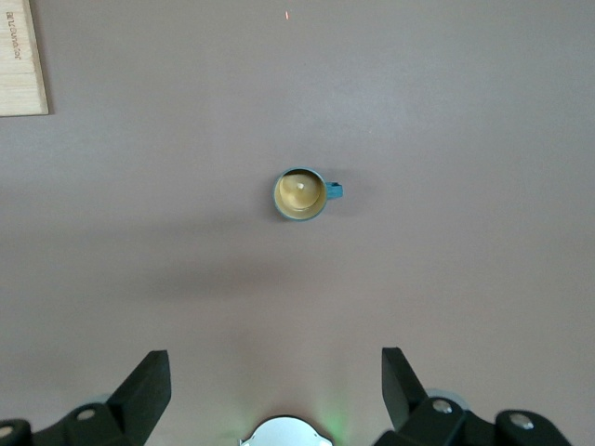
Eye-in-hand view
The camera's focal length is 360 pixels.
How far back from the lens is the surface at (x=561, y=111)? In cm, please.
Answer:
59.0 cm.
Looking at this photo, is the surface at (x=482, y=430) or the surface at (x=125, y=22) farther from where the picture was taken?
Answer:
The surface at (x=125, y=22).
From where this photo was taken, how far away is the cup located at (x=300, y=194)? In cm, please.
Answer:
62.1 cm.
i need the depth for the surface at (x=385, y=153)
In cm, please.
Answer:
61.2 cm.
Estimate the camera's range to the surface at (x=57, y=62). In cm, please.
Answer:
59.5 cm.
